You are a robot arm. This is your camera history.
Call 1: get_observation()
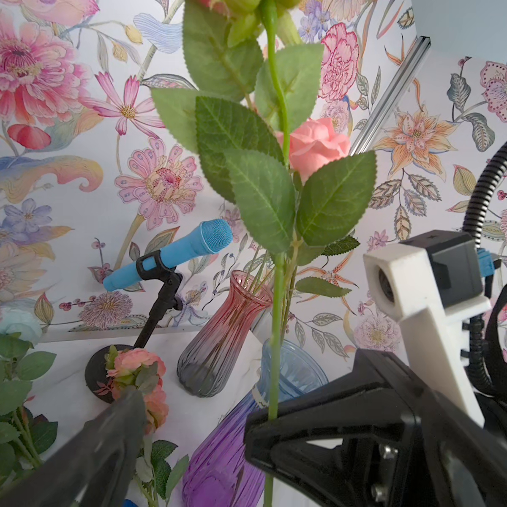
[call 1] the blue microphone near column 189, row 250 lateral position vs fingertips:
14.0 cm left
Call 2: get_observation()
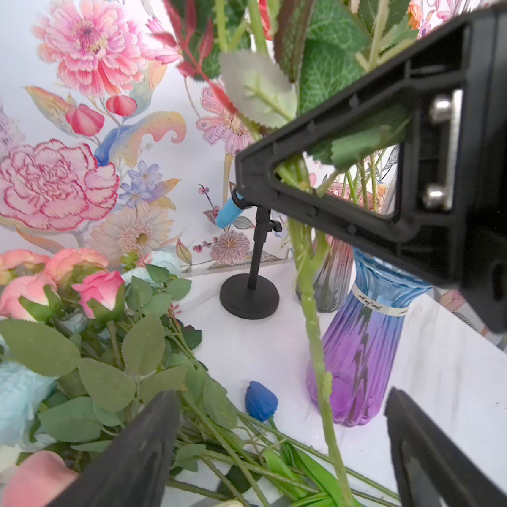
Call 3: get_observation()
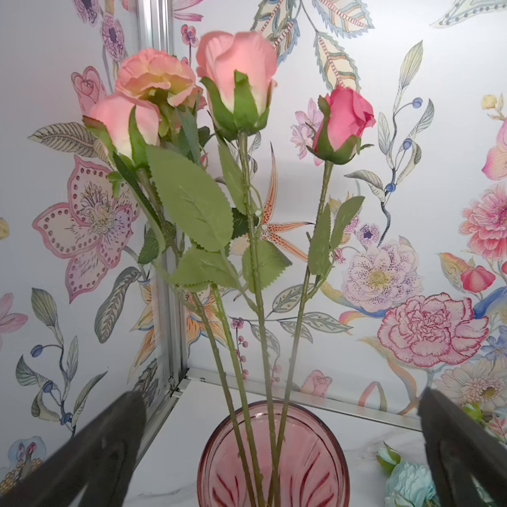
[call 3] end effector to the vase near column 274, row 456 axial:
5.8 cm
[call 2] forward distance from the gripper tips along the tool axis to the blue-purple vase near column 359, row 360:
17.5 cm
